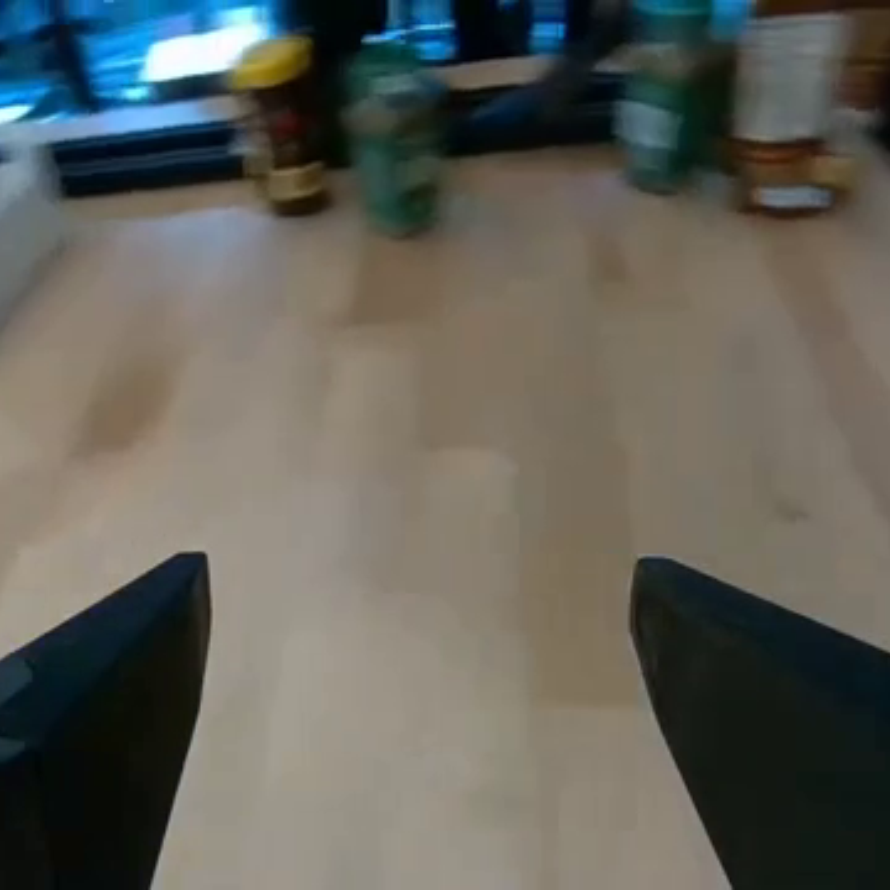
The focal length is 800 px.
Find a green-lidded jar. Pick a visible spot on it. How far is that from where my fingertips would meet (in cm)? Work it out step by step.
Where the fingertips would meet: at (402, 593), depth ≈ 11.0 cm
Green-lidded jar: at (396, 90), depth ≈ 45.9 cm
Forward = object depth - fingertip depth = 45.9 - 11.0 = 34.9 cm
Right of the fingertips ≈ 2.9 cm
Down from the fingertips ≈ -22.8 cm
Straight-line distance = sqrt(forward^2 + right^2 + down^2) = sqrt(34.9^2 + 2.9^2 + (-22.8)^2) = 41.8 cm
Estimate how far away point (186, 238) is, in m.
0.579
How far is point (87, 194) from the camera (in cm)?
65.8
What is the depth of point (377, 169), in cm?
49.0
